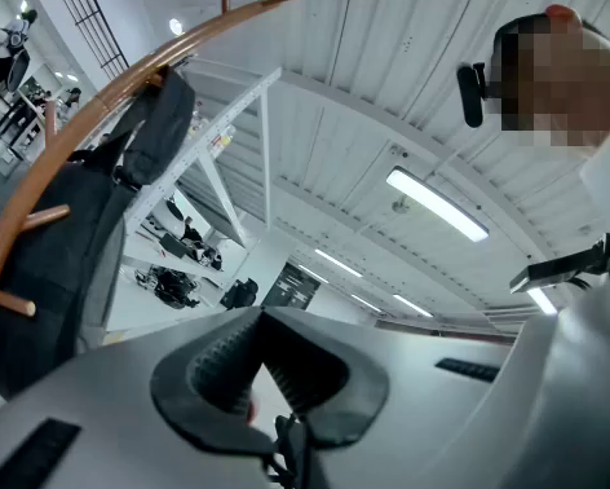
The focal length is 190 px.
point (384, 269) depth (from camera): 4.57 metres
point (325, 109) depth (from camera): 1.77 metres
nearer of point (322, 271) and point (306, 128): point (306, 128)
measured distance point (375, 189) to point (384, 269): 2.58 metres
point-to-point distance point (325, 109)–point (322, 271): 4.26 metres
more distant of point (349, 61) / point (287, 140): point (287, 140)
